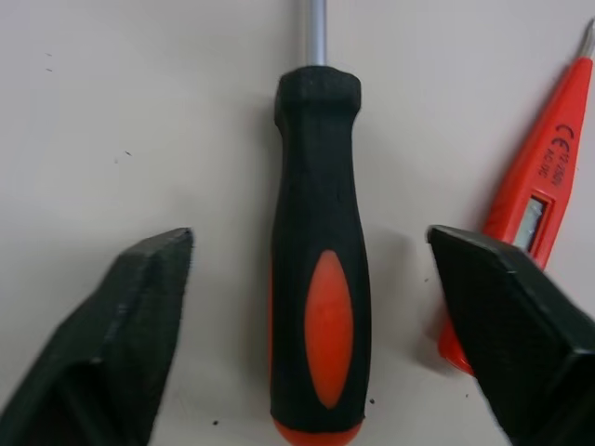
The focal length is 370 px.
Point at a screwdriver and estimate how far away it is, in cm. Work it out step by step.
Location: (319, 287)
Edge pixels: (274, 223), (360, 223)
Apparent size = 360 - 274 = 86 px
Real size ≈ 2.2 cm
Distance = focal length · real size / apparent size = 370 · 2.2 / 86 = 9.5 cm
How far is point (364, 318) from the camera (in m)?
0.089
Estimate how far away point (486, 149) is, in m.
0.116
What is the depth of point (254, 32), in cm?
10.5
